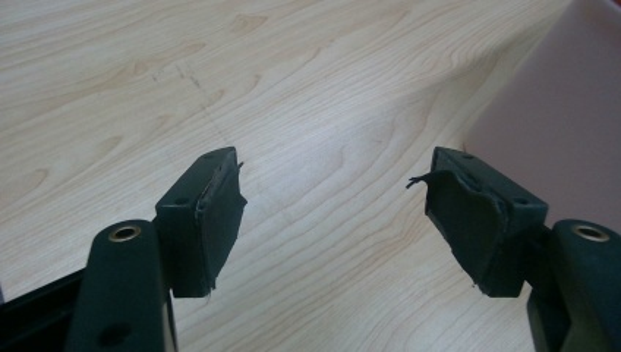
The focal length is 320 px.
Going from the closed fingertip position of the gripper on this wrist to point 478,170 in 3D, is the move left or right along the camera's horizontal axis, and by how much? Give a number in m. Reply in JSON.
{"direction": "right", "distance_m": 0.036}

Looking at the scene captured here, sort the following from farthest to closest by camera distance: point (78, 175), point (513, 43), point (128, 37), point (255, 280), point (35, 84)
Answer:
point (513, 43) → point (128, 37) → point (35, 84) → point (78, 175) → point (255, 280)

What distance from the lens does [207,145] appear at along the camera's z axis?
9.14 inches

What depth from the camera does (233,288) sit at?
188mm

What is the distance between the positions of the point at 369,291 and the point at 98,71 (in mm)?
269

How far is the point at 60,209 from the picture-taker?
0.20m

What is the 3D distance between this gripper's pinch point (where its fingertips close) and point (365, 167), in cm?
12.5

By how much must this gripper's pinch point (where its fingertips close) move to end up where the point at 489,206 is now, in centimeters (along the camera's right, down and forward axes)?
(3.3, 0.5, -3.6)

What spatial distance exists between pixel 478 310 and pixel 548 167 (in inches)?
3.71

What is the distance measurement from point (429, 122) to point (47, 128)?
0.29 metres

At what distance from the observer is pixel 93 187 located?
0.693 feet

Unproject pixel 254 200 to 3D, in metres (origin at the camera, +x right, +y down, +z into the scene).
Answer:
(-0.038, 0.016, 0.215)

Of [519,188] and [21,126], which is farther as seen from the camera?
[21,126]

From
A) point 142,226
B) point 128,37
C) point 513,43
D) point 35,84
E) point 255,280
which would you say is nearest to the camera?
point 142,226

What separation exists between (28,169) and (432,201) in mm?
256

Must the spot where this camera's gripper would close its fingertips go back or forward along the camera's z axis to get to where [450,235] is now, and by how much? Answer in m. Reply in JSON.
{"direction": "back", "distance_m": 0.018}

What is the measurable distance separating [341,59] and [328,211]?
14.7 centimetres

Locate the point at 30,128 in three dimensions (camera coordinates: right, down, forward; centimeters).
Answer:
(-20.3, -3.5, 22.8)

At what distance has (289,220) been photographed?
0.21m

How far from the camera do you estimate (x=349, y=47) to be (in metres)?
0.29

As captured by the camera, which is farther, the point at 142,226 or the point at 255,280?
the point at 255,280

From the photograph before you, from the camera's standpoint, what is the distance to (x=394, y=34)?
0.31m

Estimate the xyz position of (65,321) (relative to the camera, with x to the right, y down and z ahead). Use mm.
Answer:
(-48, 29, 62)

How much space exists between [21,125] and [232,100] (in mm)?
151

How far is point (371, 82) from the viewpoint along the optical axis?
0.27 m

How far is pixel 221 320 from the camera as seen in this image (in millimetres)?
180

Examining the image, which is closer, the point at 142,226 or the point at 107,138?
the point at 142,226
